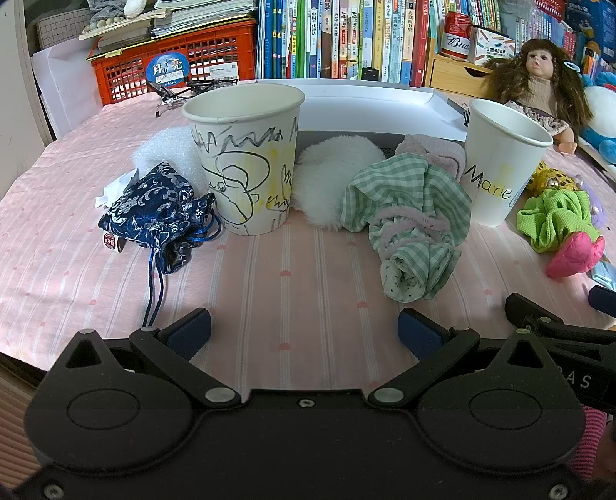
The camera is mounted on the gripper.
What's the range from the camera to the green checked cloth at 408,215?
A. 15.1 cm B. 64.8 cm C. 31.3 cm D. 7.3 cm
A
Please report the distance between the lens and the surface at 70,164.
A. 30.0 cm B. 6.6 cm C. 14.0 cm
A
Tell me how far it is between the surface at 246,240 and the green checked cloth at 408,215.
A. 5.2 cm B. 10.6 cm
B
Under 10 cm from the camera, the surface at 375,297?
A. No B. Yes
A
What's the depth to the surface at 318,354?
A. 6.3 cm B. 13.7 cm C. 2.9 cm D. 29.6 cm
B
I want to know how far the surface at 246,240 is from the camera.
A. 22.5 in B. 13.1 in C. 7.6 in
C
